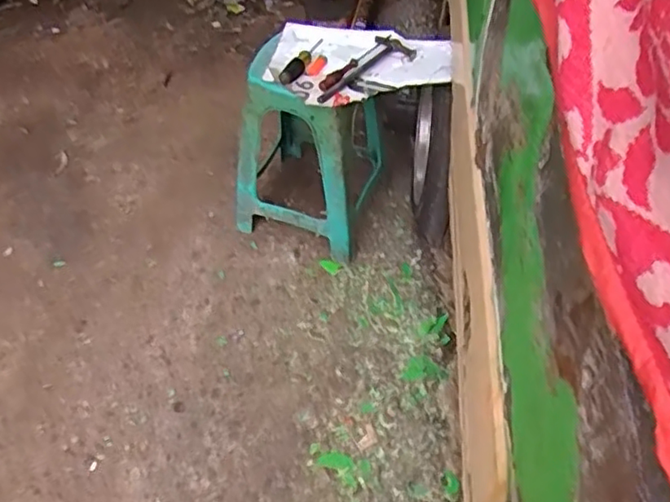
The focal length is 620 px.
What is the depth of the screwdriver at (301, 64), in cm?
136.5
